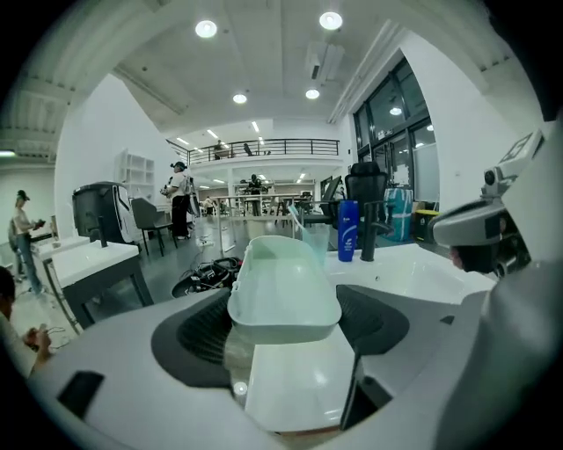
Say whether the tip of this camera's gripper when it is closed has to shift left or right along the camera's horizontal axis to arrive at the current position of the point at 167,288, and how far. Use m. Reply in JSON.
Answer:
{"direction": "left", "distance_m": 0.943}

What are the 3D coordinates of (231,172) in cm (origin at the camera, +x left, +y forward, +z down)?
(211.4, 519.6, -217.2)

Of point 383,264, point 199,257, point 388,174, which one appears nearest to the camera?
point 383,264

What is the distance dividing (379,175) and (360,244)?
0.815 meters

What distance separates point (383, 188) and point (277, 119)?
236.15 inches

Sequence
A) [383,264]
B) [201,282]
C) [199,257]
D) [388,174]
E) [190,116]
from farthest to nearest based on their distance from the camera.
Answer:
[190,116] → [388,174] → [199,257] → [201,282] → [383,264]

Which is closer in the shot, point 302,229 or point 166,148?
point 302,229

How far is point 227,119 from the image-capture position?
4843 millimetres

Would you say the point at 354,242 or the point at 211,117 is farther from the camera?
the point at 211,117

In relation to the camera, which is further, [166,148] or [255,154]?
[255,154]

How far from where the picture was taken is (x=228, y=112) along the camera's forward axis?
15.006 feet

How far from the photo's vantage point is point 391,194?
5.942 ft

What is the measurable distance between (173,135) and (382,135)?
9.022 metres

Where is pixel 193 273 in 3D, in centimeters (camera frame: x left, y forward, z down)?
(69.6, 89.2, 39.1)

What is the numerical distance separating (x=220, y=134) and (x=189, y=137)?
1784 mm

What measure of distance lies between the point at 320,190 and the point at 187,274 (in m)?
6.526

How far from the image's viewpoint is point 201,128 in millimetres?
5042

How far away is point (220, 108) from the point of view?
4.308 metres

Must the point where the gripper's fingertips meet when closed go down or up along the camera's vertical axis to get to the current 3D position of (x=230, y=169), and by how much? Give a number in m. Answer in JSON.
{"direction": "up", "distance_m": 2.365}

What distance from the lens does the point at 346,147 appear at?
4819 millimetres

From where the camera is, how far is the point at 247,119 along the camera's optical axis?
500.1 cm

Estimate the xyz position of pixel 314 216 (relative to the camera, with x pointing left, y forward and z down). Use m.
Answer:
(-0.422, 1.693, -0.097)

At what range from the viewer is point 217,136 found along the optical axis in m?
5.894

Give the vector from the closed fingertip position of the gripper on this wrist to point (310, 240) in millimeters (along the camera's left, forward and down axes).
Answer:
(-69, 238, -10)

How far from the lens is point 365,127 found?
3809mm

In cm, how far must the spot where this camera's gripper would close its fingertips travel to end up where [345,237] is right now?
29.8

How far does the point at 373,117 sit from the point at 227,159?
573.1 centimetres
